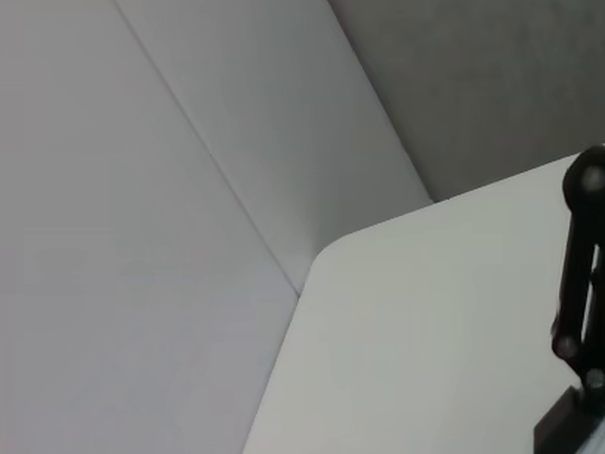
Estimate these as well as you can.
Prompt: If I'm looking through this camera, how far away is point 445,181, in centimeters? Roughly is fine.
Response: The depth is 104 cm.

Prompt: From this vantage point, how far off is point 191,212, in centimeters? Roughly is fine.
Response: The camera is 61 cm from point 191,212.

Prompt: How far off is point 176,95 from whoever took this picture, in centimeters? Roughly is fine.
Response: I'd say 63 cm.

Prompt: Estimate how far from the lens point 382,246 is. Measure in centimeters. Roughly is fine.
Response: Approximately 71 cm.

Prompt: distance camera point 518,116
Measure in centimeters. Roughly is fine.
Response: That's 96 cm.

